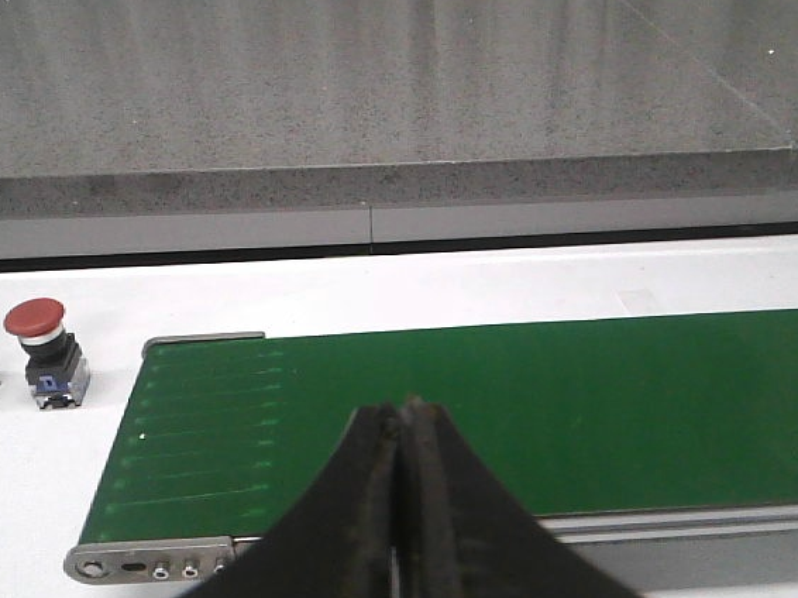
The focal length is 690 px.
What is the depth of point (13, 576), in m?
0.398
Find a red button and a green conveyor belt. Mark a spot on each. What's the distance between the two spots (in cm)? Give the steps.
Red button: pixel (37, 316), depth ≈ 47.3 cm
Green conveyor belt: pixel (714, 408), depth ≈ 39.8 cm
Difference in the image plane ≈ 42.8 cm
Depth difference = 47.3 - 39.8 = 7.5 cm
Total distance = sqrt(difference in the image plane^2 + depth difference^2) = sqrt(42.8^2 + 7.5^2) = 43.5 cm
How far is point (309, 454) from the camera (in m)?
0.379
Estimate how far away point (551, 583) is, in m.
0.065
